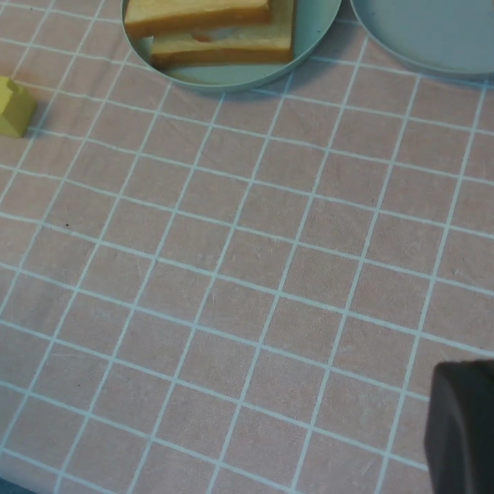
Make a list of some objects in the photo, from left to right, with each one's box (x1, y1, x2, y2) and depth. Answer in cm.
green plate: [128, 0, 341, 93]; 51.3 cm
bread slice: [151, 0, 296, 69]; 49.3 cm

